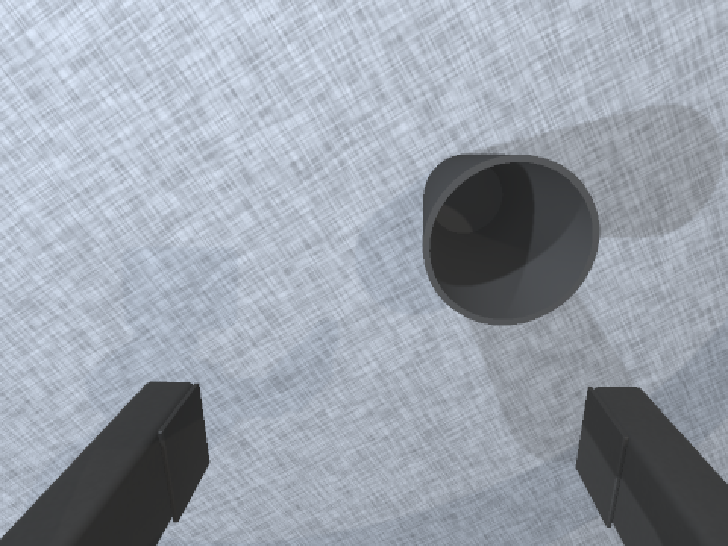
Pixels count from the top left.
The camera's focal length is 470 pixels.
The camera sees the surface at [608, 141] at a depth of 29.0 centimetres.
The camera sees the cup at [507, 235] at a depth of 27.8 centimetres.
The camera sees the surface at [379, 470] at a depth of 38.2 centimetres.
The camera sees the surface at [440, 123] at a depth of 28.9 centimetres.
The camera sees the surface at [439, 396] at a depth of 35.7 centimetres.
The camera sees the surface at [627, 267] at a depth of 31.9 centimetres.
